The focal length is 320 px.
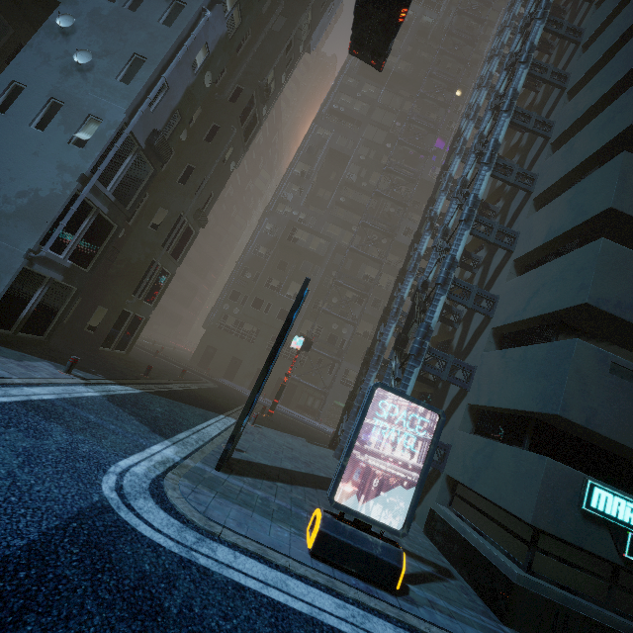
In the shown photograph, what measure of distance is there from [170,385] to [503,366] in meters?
15.1

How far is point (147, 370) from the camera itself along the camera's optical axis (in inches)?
607

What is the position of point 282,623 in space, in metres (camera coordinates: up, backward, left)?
(-3.83, -3.94, 0.43)

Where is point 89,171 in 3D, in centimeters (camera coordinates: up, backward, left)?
(494, -1079, 774)

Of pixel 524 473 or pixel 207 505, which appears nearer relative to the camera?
pixel 207 505

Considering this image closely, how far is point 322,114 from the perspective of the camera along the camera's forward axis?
1588 inches

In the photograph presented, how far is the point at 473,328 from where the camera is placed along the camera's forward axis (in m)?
13.3

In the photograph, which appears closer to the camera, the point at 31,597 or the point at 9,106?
the point at 31,597

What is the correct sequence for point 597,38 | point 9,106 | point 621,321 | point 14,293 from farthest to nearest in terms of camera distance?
point 597,38 → point 9,106 → point 14,293 → point 621,321

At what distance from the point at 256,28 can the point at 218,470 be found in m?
24.3

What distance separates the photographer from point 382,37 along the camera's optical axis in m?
11.7

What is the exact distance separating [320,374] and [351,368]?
3.70 metres

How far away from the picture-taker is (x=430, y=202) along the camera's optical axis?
22.8 meters

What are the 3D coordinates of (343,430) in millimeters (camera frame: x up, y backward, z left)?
(-6373, -17656, -1517)

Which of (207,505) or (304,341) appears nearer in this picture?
(207,505)

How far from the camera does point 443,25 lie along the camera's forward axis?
45.8 metres

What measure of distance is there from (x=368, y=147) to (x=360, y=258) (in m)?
15.2

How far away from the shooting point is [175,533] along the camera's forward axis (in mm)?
4738

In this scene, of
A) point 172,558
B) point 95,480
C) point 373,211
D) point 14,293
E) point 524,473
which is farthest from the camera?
point 373,211

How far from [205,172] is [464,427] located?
17949 millimetres

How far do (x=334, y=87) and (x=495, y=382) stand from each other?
50040 mm

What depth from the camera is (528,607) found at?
6.55 meters

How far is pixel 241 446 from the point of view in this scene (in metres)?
10.8
